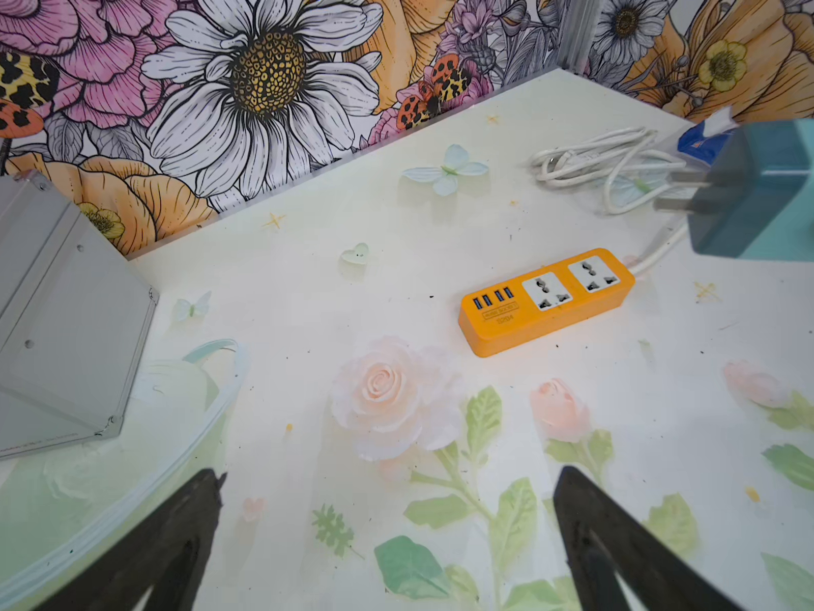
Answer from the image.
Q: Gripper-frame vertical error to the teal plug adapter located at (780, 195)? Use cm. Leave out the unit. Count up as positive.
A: +6.6
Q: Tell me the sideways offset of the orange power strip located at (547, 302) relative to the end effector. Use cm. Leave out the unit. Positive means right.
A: +14.4
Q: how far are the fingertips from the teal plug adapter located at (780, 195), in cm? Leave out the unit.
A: 14.2
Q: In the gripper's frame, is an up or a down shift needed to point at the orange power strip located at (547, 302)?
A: down
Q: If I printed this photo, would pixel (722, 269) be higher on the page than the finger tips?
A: yes
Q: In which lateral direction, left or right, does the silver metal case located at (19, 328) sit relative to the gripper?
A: left
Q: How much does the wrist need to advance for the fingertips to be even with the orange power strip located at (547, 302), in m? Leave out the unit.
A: 0.216
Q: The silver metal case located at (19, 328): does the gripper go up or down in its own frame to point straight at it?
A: down
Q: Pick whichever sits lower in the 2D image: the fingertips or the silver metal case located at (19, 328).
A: the fingertips
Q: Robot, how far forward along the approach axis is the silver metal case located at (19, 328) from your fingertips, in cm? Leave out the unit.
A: 14.5
